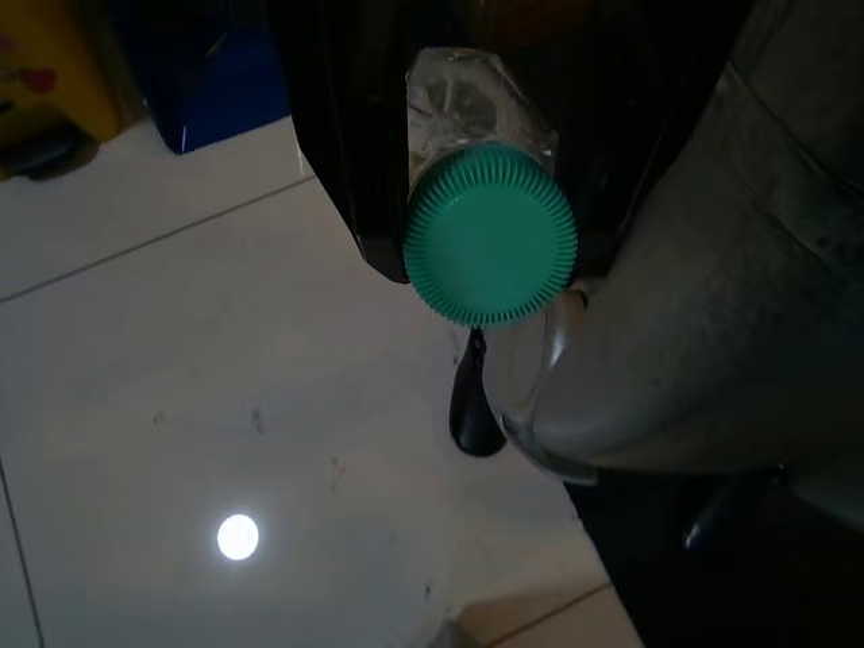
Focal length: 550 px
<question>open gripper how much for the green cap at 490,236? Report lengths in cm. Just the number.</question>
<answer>2.8</answer>
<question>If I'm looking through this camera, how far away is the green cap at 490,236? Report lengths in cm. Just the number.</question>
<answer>8.9</answer>
